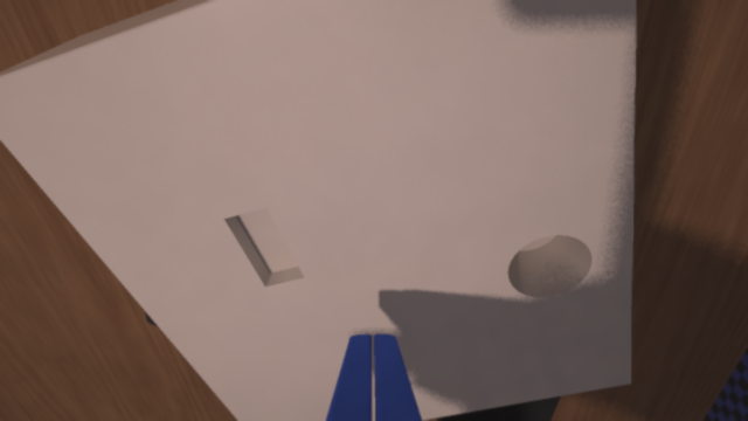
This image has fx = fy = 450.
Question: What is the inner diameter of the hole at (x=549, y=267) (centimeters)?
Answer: roughly 3 centimeters

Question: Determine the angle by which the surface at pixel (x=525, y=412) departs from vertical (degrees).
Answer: roughly 90 degrees

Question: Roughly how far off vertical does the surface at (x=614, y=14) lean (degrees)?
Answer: roughly 90 degrees

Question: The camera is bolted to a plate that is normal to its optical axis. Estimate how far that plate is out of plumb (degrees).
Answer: roughly 56 degrees

